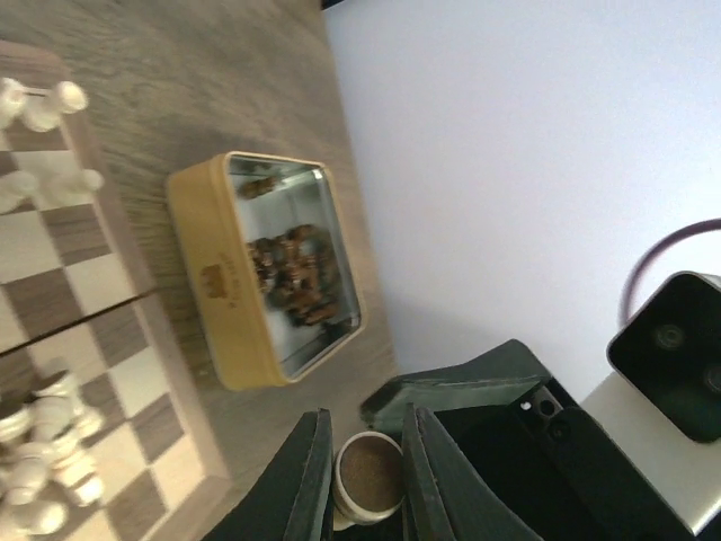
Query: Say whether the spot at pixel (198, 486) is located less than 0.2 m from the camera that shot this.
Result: nope
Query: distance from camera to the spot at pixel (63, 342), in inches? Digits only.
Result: 8.5
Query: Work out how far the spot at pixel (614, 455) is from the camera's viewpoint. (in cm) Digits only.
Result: 14.1
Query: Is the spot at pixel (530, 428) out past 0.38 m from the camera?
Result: nope
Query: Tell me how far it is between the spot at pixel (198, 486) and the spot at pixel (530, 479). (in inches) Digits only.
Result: 8.3
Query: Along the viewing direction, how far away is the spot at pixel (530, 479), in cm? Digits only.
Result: 15.3
